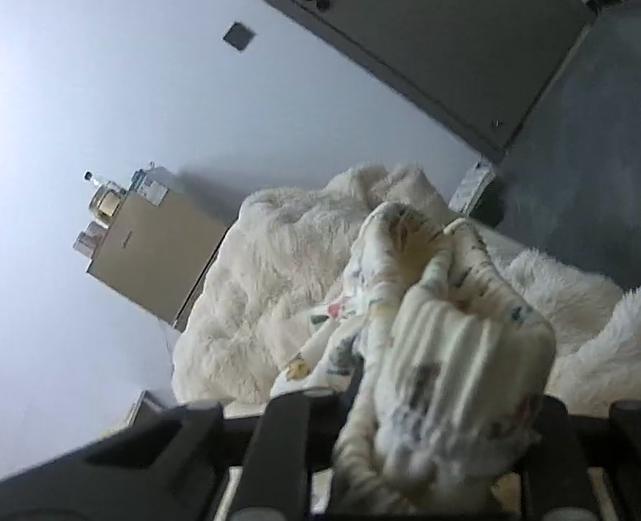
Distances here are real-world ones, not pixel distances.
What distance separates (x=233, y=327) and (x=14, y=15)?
1894 millimetres

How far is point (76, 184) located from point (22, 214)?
290 mm

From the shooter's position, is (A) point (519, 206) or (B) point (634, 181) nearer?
(B) point (634, 181)

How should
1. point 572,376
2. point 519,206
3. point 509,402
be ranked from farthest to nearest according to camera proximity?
1. point 519,206
2. point 572,376
3. point 509,402

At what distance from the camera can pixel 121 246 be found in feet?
5.191

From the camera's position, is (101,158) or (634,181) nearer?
(634,181)

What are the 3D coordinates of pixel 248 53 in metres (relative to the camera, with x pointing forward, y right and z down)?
(1.849, -0.286, -0.755)

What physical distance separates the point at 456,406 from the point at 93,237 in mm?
1740

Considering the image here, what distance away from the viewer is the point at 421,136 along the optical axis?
1946 millimetres

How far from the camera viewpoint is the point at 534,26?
1834mm

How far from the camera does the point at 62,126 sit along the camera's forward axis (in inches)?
73.68

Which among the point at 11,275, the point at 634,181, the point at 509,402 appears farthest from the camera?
the point at 11,275

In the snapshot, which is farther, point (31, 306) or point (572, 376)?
point (31, 306)

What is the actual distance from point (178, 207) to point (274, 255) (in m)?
0.977

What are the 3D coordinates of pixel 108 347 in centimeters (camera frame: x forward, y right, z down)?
(208.1, -89.7, 36.0)

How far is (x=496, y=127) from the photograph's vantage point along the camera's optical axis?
1.933 metres

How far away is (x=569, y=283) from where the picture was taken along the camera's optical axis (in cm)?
33.6

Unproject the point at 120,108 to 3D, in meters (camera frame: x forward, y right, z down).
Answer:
(1.870, -0.780, -0.560)

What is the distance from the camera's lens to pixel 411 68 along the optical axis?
6.138 feet

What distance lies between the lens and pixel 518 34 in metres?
1.843

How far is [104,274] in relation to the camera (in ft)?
5.236

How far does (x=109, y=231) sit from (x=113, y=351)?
28.54 inches

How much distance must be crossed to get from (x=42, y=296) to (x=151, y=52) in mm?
1076
